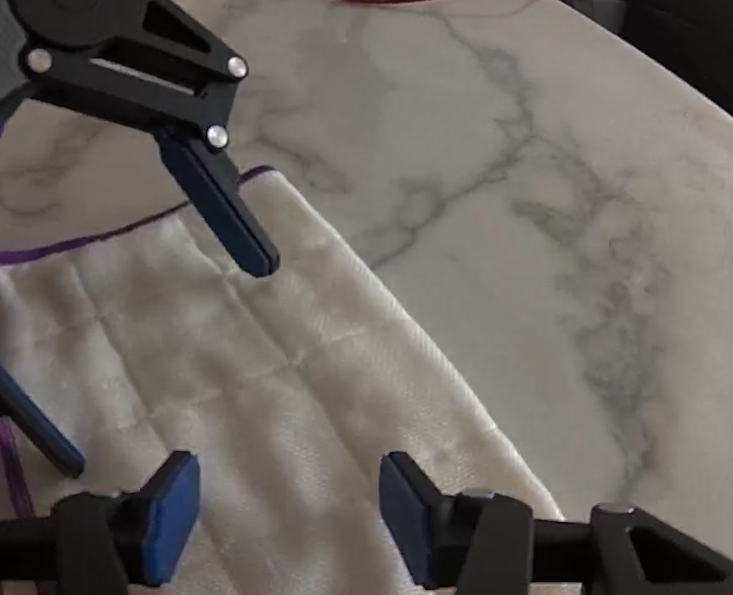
Question: Guess how far the spot at pixel (425,194) is from the lens. Round it. Tell me briefly.
Answer: Somewhere near 28 centimeters.

Question: Is the spot at pixel (596,528) farther from the camera than the spot at pixel (628,440), or is it the other way around? Tell me briefly.
Answer: The spot at pixel (628,440) is the more distant one.

Question: Estimate the distance from the camera to the spot at pixel (341,101). Round it. Tell me briefly.
Answer: 34 centimeters.

Question: What distance is there between the spot at pixel (425,194) and the spot at pixel (615,87)? Round it. Tell me briefly.
Answer: 19 centimeters or so.

Question: Which of the two, the spot at pixel (615,87) or the spot at pixel (548,253), is further from the camera? Tell me briefly.
Answer: The spot at pixel (615,87) is deeper.

